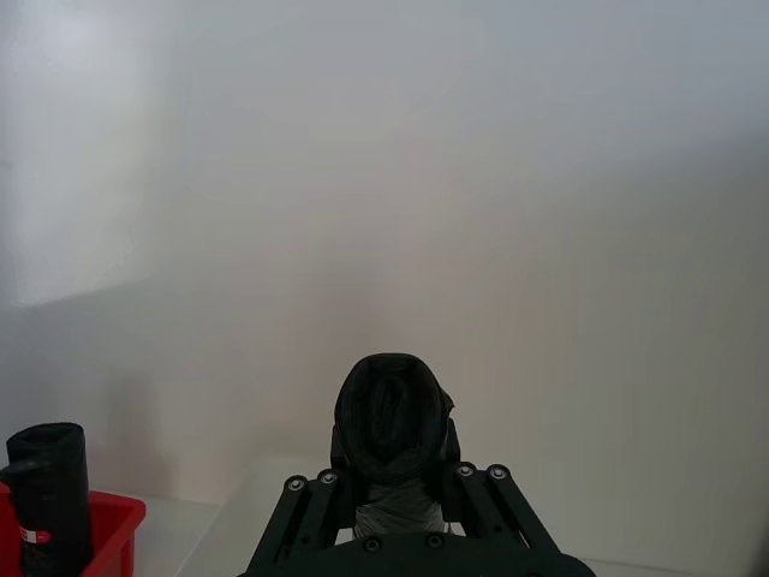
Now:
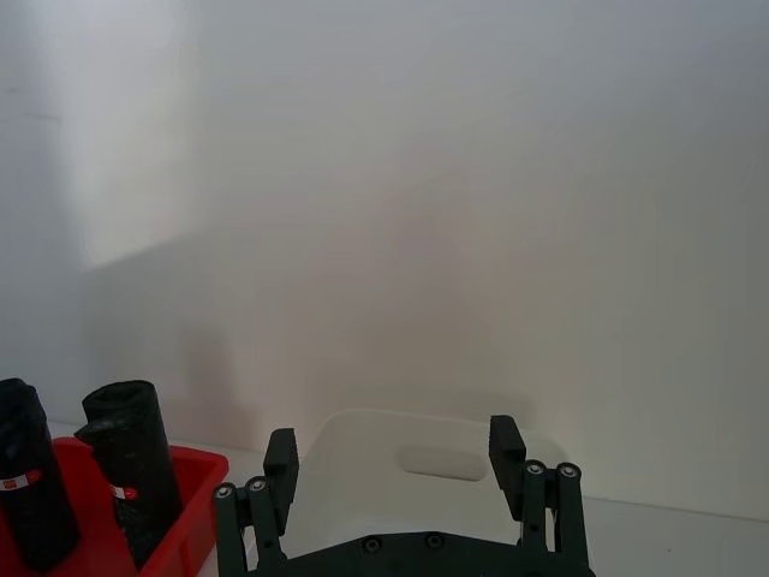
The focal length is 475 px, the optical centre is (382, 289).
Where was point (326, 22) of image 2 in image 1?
[278, 116]
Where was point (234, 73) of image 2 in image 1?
[192, 148]
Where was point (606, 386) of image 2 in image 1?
[499, 443]
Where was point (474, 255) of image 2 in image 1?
[392, 322]
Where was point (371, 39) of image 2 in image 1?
[316, 135]
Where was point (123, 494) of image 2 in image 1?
[34, 538]
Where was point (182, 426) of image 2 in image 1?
[96, 472]
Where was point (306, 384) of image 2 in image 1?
[230, 433]
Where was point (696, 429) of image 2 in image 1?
[572, 483]
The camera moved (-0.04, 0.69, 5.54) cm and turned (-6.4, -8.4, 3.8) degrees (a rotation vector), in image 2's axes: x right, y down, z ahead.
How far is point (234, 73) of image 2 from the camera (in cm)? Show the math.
Match in image 1: (192, 148)
Lens distortion: small
Corrected for the turn = (192, 148) rotated by (6.4, 8.4, -3.8) degrees = (253, 107)
Disparity in y = 107 - 73 = 34 px
Pixels from centre = 107 - 289 = -182 px
Depth = (focal length × move down - pixels from centre × move ahead) / disparity = (475 × 0.69 - (-182) × 5.54) / 34 = (327.75 - (-1008.28)) / 34 = 1336.03 / 34 = 39.3 cm
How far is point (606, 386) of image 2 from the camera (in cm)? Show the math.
Match in image 1: (499, 443)
Lens distortion: small
Corrected for the turn = (499, 443) rotated by (6.4, 8.4, -3.8) degrees = (580, 382)
Disparity in x = 580 - 606 = -26 px
Pixels from centre = 580 - 382 = 198 px
Depth = (focal length × move right - pixels from centre × move ahead) / disparity = (475 × (-0.04) - 198 × 5.54) / (-26) = (-19 - 1096.92) / (-26) = -1115.92 / (-26) = 42.9 cm
